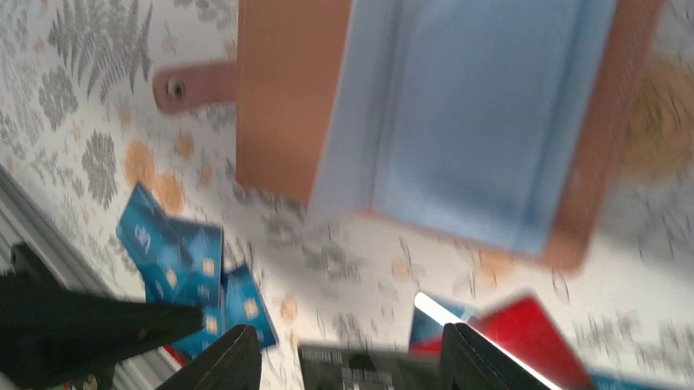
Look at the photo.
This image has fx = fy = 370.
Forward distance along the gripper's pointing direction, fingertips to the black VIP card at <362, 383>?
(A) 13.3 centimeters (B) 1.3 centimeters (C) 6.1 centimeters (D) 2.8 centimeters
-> C
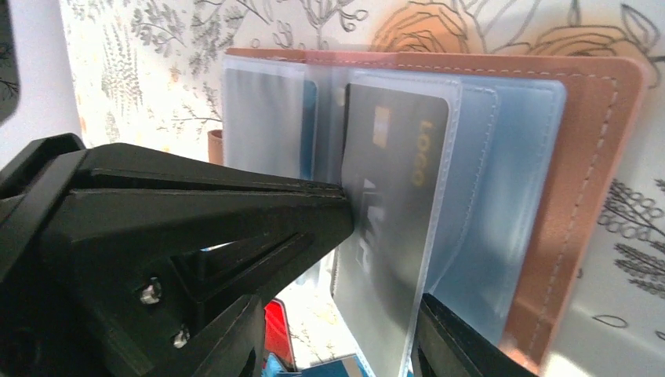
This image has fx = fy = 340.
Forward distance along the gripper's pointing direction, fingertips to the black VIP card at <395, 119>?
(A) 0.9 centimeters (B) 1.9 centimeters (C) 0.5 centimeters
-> B
